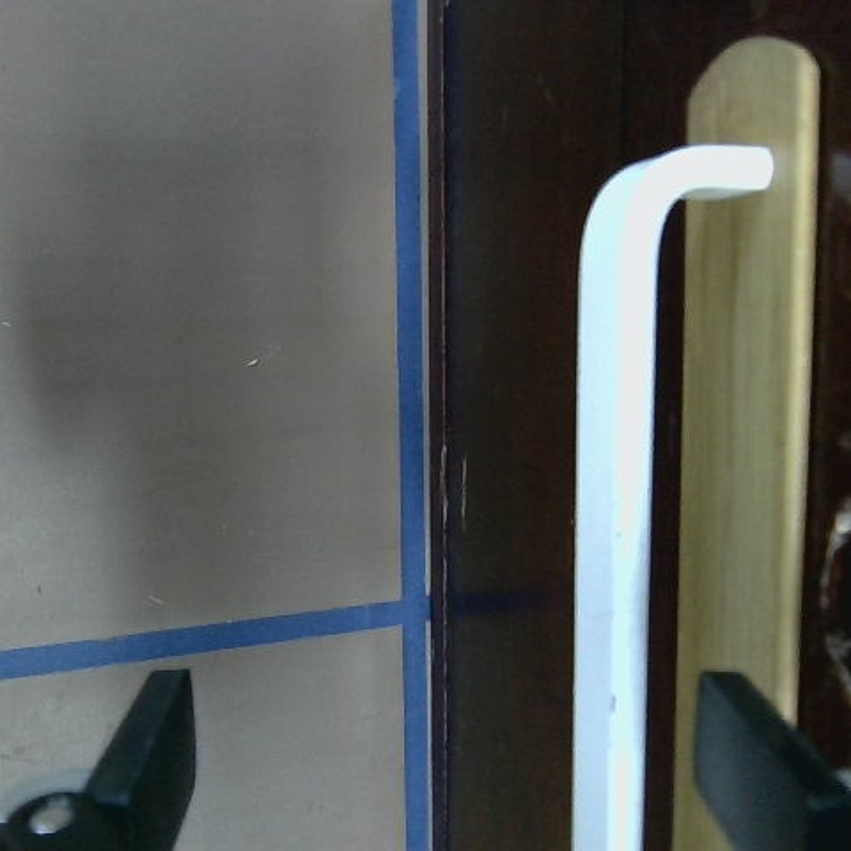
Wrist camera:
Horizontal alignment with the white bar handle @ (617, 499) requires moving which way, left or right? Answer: right
